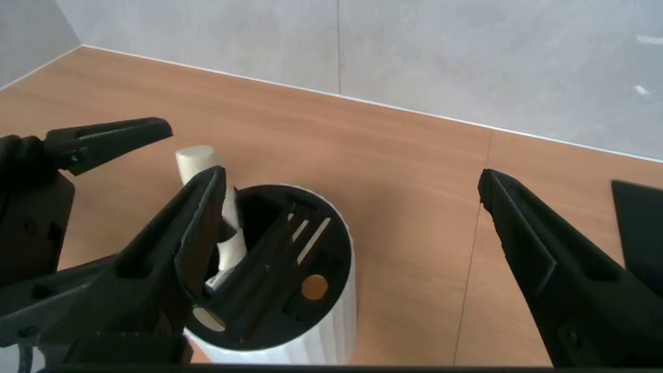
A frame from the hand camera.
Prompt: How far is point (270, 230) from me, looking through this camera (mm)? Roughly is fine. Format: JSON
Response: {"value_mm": 292}

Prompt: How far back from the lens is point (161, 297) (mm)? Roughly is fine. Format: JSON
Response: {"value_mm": 82}

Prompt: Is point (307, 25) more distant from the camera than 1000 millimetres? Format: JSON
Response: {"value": false}

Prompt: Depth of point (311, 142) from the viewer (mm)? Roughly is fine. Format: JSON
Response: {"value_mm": 669}

